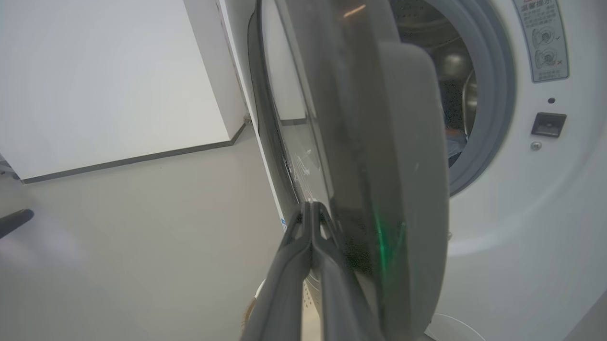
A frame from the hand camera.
Has the white wall seen at <94, 70> got more than 3 meters of space between it and the camera? Yes or no?
Answer: no
Give me the range from the camera to the spot at <461, 185>. [metres]
Answer: 0.29 meters
Report the point-to-point distance between the white wall seen at <94, 70> and the spot at <214, 273>. [metres]
Answer: 1.50 meters
Now determine: the spot at <107, 66> or the spot at <197, 296>, which is farther from the camera?
Answer: the spot at <107, 66>
